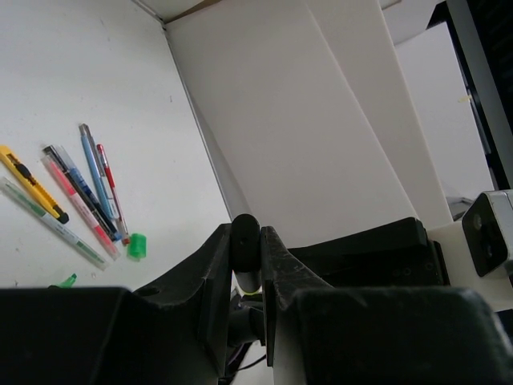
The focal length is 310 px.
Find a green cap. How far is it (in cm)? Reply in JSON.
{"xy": [138, 240], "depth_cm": 45.6}
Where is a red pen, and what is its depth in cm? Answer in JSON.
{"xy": [122, 224], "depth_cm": 44.3}
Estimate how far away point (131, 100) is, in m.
0.578
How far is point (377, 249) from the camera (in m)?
0.207
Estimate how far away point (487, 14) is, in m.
3.331
